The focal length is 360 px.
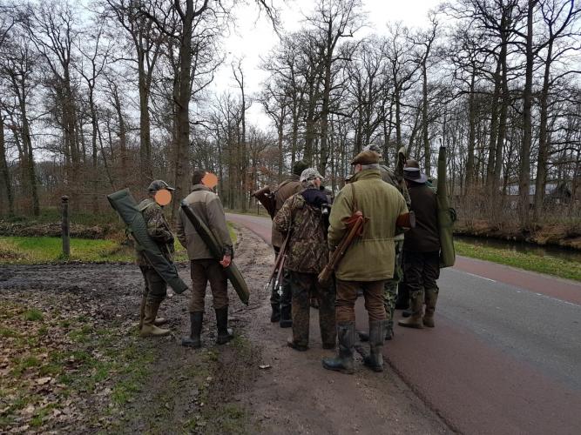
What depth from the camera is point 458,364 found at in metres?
3.85

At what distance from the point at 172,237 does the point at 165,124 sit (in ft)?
48.7

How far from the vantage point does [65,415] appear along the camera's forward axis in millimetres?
2840

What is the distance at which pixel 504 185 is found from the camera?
23125 millimetres

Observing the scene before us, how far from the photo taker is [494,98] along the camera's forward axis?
691 inches

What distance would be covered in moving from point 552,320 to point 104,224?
14.9m

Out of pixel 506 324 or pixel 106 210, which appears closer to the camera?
pixel 506 324

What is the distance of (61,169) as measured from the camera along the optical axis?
64.8 ft

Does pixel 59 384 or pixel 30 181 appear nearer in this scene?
pixel 59 384

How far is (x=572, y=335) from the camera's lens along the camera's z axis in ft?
15.8

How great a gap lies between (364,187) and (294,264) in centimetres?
115

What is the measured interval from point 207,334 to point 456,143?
4264 centimetres

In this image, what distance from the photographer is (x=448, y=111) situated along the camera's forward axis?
67.9ft

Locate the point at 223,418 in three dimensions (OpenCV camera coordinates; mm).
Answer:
(-517, 1554, 2799)

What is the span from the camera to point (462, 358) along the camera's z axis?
400 cm

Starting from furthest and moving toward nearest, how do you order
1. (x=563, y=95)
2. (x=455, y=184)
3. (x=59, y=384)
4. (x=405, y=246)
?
(x=455, y=184)
(x=563, y=95)
(x=405, y=246)
(x=59, y=384)

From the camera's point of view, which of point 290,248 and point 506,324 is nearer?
point 290,248

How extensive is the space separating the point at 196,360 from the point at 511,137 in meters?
31.9

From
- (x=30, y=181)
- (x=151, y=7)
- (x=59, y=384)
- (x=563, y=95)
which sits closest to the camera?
(x=59, y=384)

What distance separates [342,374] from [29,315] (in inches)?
172

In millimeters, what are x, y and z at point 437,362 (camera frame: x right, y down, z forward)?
(1584, 1561, 3910)

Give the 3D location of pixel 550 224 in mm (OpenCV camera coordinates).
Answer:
(13029, 328, 18234)

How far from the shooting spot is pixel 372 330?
12.1 ft
